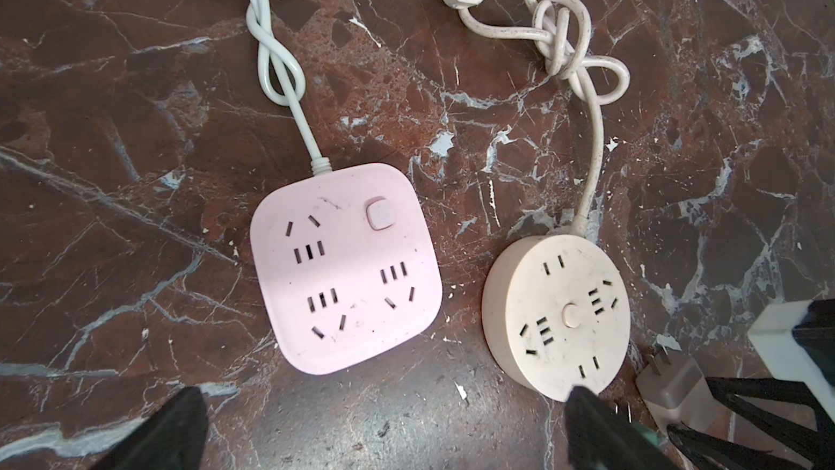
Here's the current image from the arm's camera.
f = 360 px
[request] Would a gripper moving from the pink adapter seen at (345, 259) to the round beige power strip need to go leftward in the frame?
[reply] No.
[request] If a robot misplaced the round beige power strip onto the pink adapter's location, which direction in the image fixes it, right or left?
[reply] Right.
